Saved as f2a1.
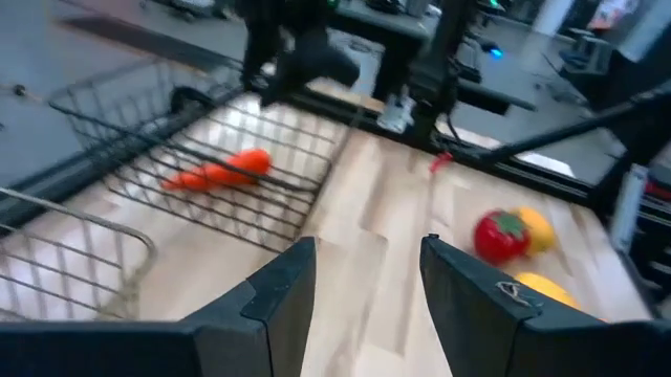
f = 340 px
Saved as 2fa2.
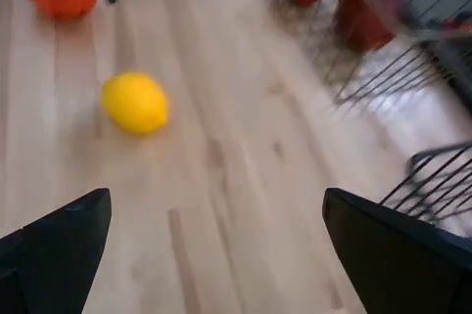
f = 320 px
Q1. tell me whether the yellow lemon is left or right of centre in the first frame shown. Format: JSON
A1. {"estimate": "right"}

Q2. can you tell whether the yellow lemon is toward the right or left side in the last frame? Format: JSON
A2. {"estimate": "left"}

